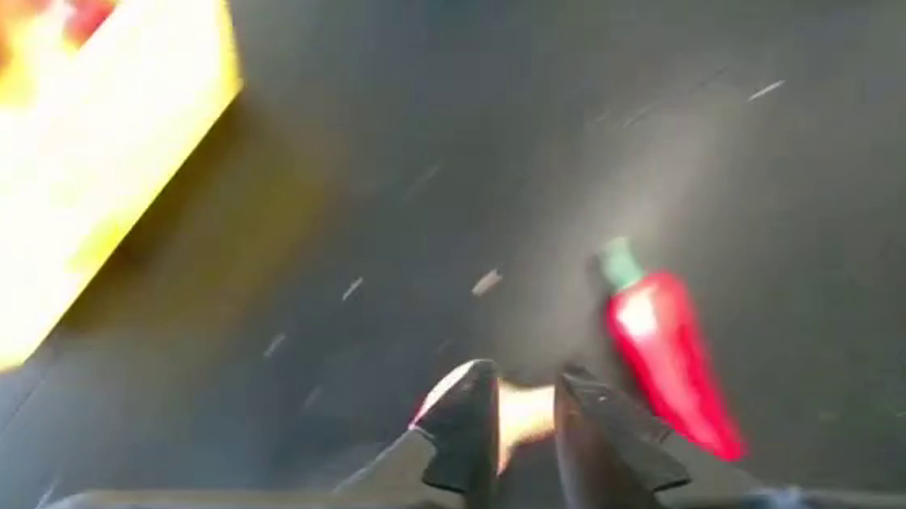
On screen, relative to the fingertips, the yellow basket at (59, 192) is higher.
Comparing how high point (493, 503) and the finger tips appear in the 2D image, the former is lower.
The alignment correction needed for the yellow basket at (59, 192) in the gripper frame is 9.5 centimeters left and 3.9 centimeters up.
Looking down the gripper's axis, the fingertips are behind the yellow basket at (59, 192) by 0.9 centimeters.
